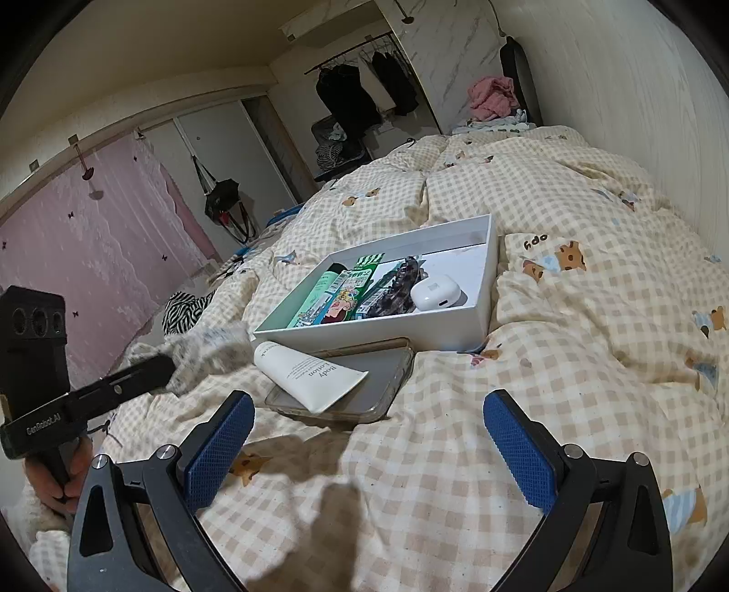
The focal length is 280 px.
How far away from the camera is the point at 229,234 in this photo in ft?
6.18

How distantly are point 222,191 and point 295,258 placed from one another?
169.3 centimetres

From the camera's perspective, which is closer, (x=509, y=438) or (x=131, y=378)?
(x=509, y=438)

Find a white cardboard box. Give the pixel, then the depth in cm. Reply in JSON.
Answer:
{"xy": [490, 273], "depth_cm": 22.4}

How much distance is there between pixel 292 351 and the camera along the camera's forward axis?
255 millimetres

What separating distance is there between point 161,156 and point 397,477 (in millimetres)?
2234

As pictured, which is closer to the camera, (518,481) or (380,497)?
(518,481)

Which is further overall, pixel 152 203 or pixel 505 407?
pixel 152 203

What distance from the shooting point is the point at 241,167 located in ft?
6.53

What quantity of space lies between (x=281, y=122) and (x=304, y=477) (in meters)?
3.24

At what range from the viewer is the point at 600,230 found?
0.19 meters

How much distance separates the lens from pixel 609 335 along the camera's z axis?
0.460ft

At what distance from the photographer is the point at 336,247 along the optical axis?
0.48 m

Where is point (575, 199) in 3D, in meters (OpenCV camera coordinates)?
(0.233, -0.126, 0.236)

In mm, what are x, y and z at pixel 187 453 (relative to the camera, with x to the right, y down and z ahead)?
(-55, 43, 63)

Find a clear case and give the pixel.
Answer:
[374,387]

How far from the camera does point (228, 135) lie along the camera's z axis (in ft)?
6.08

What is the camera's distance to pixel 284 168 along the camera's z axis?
250.2 cm

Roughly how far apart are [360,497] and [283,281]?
1.314 feet

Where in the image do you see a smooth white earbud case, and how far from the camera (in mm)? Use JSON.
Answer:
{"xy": [435, 292], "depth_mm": 247}

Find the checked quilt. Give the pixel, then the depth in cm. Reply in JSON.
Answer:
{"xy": [570, 364], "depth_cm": 12.4}
